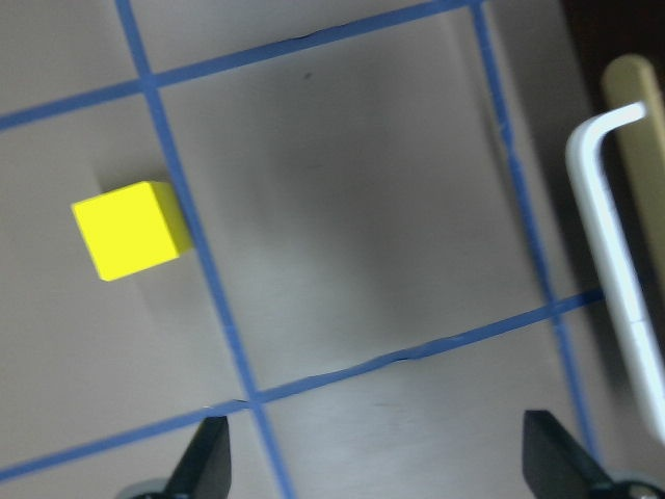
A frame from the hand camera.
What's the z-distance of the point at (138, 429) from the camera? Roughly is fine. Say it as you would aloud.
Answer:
Three hundred sixty-five millimetres.
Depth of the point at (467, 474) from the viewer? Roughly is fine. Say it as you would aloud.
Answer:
Three hundred eighty-seven millimetres.
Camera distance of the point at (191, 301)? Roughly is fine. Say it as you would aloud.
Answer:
Three hundred fifty-nine millimetres.
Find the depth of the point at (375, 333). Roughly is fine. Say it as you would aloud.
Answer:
Three hundred seventy-one millimetres.
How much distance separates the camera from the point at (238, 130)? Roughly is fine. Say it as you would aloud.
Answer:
Three hundred fifty millimetres.
